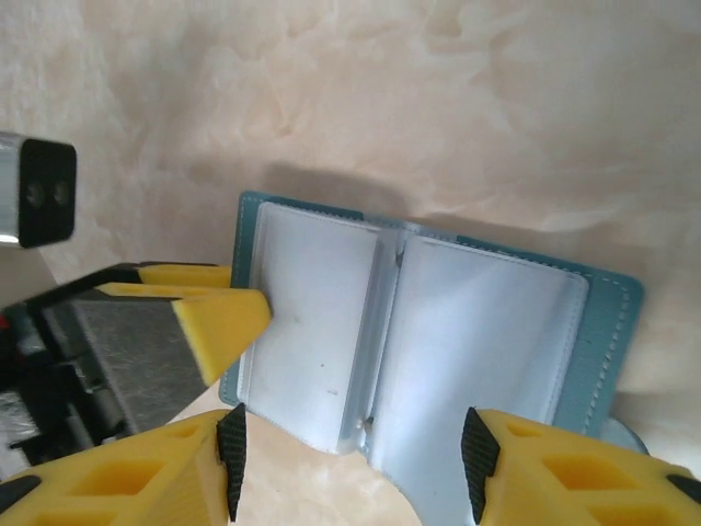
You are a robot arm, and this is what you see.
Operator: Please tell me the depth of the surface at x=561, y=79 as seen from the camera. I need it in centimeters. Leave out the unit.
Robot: 13.3
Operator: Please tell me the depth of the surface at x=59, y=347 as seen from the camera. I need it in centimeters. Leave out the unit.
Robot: 15.5
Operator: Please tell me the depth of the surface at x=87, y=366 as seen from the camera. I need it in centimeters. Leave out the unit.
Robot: 15.6
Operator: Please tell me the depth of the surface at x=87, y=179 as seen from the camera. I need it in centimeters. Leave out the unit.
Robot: 33.6
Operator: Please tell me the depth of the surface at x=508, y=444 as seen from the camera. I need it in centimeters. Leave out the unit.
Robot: 7.2
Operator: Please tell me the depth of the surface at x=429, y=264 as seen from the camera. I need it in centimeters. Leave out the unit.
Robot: 15.5
